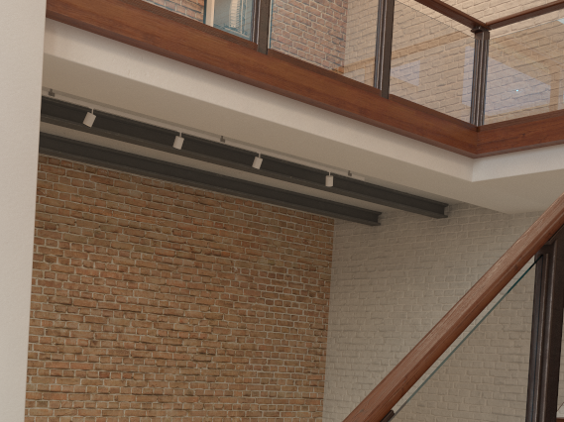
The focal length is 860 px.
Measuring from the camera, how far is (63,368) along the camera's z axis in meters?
7.83

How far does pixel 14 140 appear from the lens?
448 centimetres

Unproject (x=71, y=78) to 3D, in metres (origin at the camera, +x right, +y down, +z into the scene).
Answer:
(-1.23, -0.76, 5.24)

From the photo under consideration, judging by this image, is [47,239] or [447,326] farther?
[47,239]

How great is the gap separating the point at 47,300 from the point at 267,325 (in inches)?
108

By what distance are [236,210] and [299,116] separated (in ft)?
11.3

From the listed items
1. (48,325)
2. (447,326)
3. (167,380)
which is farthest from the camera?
(167,380)

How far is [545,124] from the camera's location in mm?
6926

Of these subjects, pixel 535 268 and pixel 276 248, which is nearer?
pixel 535 268

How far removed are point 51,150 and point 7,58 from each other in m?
2.75

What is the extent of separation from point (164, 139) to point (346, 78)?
1521 mm

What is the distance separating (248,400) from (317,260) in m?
1.92

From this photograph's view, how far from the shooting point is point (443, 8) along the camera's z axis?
7.26 m

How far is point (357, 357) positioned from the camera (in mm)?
9862

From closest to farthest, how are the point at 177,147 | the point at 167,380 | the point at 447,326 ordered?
1. the point at 447,326
2. the point at 177,147
3. the point at 167,380

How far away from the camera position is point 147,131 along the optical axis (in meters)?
6.84

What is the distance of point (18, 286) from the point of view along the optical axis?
4.39 meters

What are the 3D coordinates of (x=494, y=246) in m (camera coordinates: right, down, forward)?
(2.10, 0.37, 8.83)

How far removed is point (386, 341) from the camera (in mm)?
9597

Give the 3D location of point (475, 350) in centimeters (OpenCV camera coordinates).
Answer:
(68, 49, 307)

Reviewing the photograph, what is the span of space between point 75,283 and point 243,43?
330 cm

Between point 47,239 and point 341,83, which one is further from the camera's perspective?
point 47,239

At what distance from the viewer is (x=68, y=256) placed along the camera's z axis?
8.01 metres
